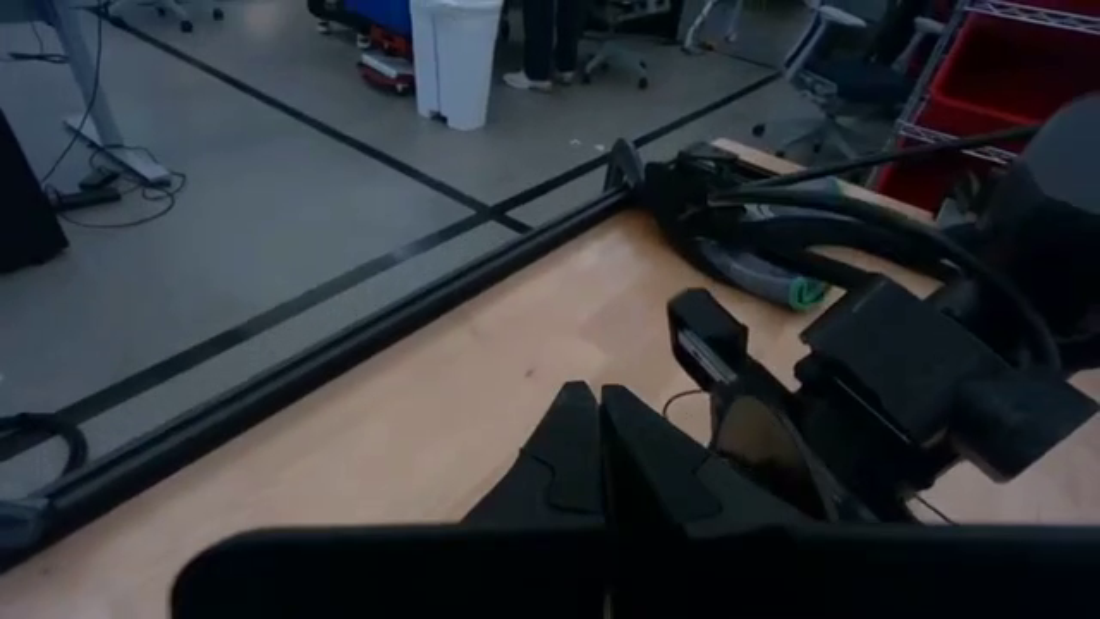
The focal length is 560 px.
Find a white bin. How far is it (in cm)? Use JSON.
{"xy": [449, 59], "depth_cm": 252.8}
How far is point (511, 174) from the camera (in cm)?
240.0
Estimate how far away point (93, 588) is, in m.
0.255
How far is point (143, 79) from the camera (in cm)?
275.1
